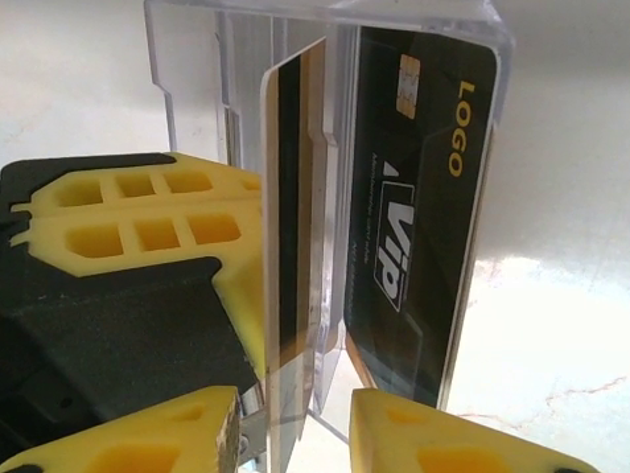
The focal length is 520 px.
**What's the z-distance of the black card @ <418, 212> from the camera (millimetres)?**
The camera is 101 millimetres from the black card @ <418, 212>.

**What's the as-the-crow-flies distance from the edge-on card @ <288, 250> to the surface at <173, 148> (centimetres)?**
About 13.1 centimetres, straight-line.

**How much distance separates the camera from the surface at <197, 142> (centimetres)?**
Looks like 20.9 centimetres.

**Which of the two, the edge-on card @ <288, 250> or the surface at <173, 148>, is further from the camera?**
The surface at <173, 148> lies farther out.

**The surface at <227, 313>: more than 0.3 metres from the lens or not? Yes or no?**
No

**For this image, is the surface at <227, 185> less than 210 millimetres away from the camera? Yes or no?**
Yes

